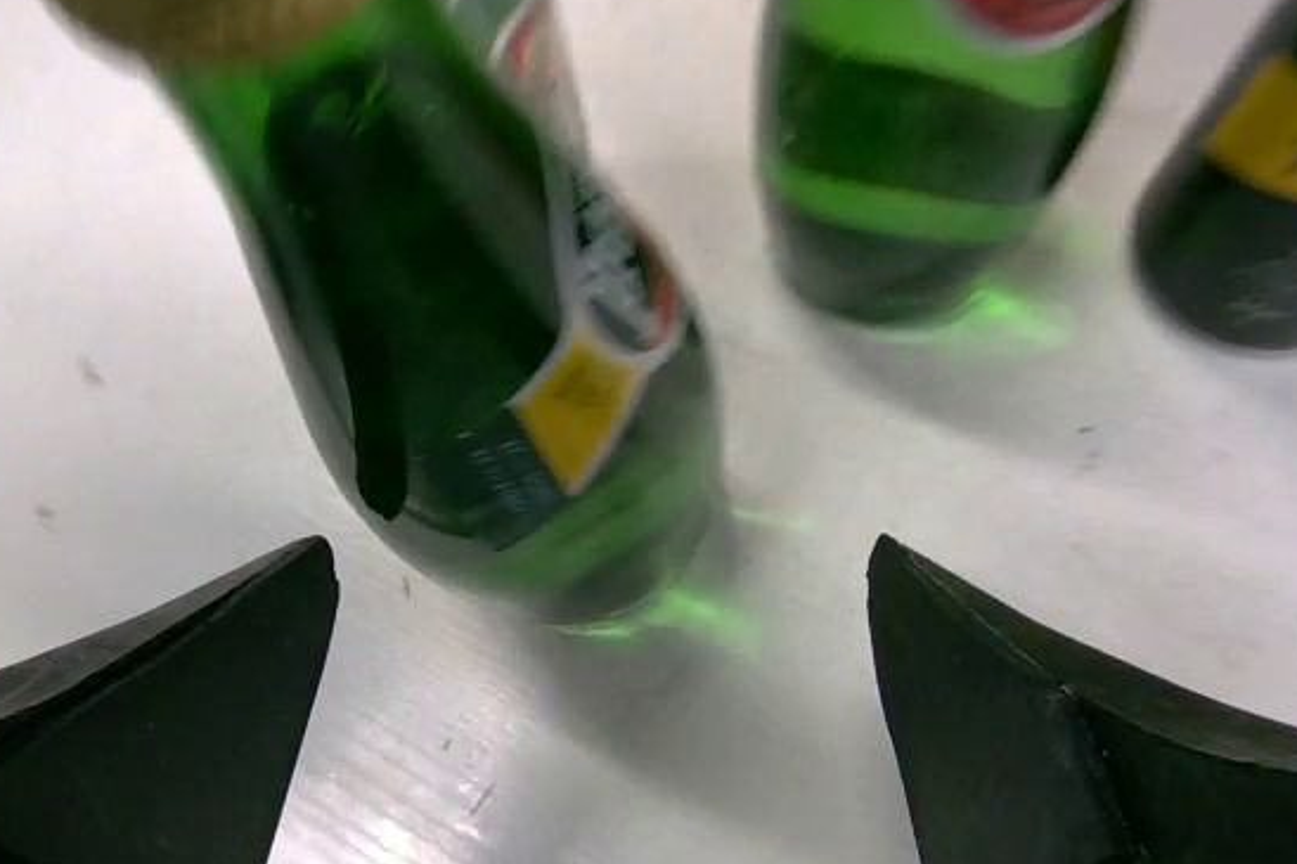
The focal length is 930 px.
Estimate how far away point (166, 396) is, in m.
0.26
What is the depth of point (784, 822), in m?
0.20
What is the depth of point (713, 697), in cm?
21.4
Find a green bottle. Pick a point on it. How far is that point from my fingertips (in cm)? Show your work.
Where the fingertips would meet: at (596, 567), depth ≈ 14.9 cm
Green bottle: at (498, 360), depth ≈ 10.6 cm
Forward = object depth − fingertip depth = 10.6 − 14.9 = -4.3 cm
Right of the fingertips ≈ -1.0 cm
Down from the fingertips ≈ -2.9 cm
Total distance = √(forward² + right² + down²) = √((-4.3)² + (-1.0)² + (-2.9)²) = 5.3 cm
